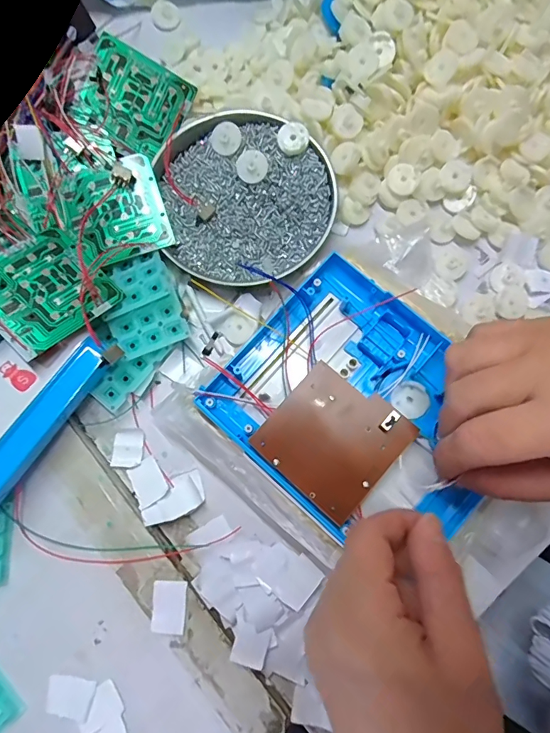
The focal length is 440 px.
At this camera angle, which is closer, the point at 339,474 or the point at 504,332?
the point at 504,332

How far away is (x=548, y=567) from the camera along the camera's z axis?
0.321 meters

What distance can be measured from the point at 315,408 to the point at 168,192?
201 millimetres

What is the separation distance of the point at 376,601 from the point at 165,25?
0.452m

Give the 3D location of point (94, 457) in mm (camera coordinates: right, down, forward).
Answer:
(-120, 60, 291)

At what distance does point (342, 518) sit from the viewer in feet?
0.823

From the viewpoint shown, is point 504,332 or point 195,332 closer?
point 504,332

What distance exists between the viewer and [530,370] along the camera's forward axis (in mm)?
190

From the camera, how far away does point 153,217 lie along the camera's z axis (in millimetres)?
306

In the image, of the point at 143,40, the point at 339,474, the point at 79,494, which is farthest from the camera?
the point at 143,40

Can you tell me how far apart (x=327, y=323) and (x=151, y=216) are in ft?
0.476

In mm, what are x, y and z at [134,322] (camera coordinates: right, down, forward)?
(-96, -30, 300)

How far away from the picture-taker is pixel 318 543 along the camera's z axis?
25.5 cm

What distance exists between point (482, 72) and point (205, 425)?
0.318 meters

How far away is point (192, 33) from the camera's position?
0.370 m

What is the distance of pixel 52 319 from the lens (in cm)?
27.5

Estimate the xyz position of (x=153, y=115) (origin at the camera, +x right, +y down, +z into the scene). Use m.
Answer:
(-0.091, -0.187, 0.326)

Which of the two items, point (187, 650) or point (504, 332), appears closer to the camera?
point (504, 332)

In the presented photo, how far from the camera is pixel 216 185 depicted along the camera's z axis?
0.333m

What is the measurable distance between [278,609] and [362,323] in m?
0.188

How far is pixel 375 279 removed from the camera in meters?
0.286

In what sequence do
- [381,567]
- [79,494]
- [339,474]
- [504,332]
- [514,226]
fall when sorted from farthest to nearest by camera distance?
1. [514,226]
2. [79,494]
3. [339,474]
4. [504,332]
5. [381,567]

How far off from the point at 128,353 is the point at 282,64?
10.05 inches
